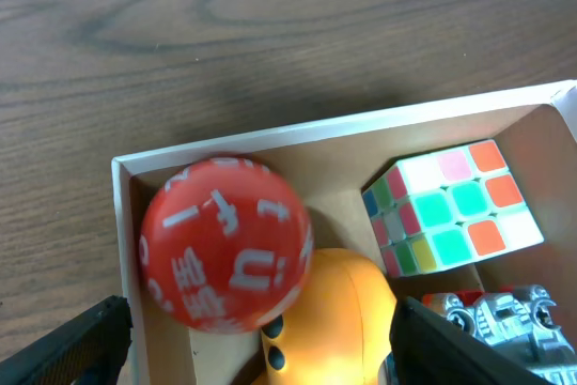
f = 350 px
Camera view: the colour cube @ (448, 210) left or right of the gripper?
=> right
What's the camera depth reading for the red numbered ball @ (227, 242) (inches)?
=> 4
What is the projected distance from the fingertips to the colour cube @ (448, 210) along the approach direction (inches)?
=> 3
